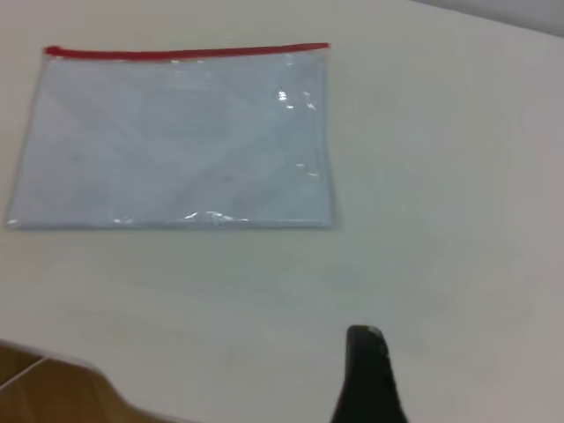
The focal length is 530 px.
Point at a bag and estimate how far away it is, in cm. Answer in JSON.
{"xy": [177, 142], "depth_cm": 56.7}
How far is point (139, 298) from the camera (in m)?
0.479
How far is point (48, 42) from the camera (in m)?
0.624
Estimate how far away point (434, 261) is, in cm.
52.2
